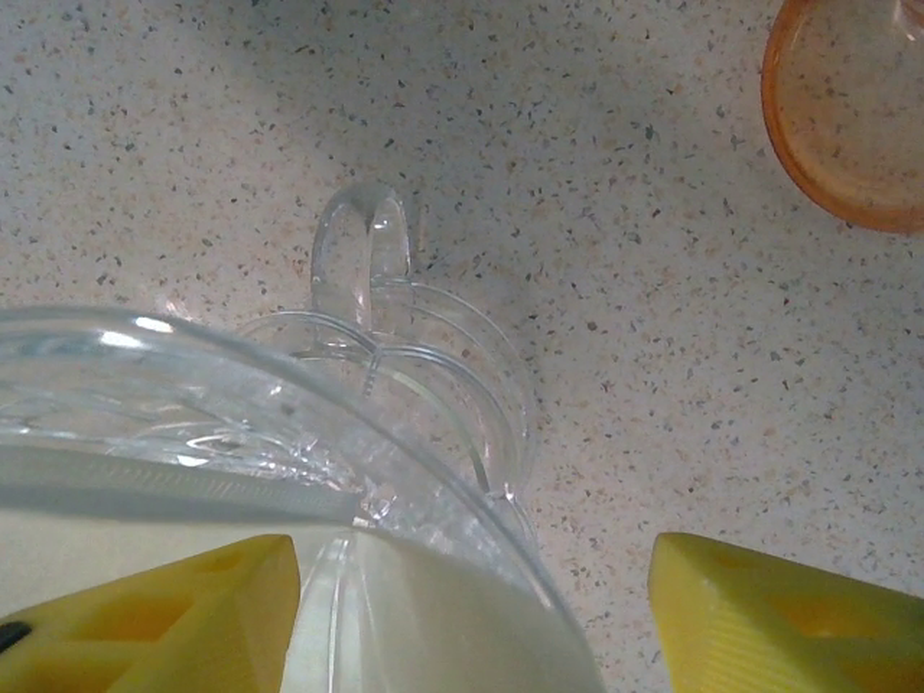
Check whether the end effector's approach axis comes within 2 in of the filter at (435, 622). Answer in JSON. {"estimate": false}
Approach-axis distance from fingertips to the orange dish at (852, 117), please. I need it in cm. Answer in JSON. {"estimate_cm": 15.2}
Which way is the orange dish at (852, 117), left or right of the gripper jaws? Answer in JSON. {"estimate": "right"}
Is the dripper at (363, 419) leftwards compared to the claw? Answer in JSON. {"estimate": true}
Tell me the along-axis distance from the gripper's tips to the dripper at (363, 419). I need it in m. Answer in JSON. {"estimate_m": 0.127}
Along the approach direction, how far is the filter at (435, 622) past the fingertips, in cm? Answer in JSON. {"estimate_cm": 8.6}
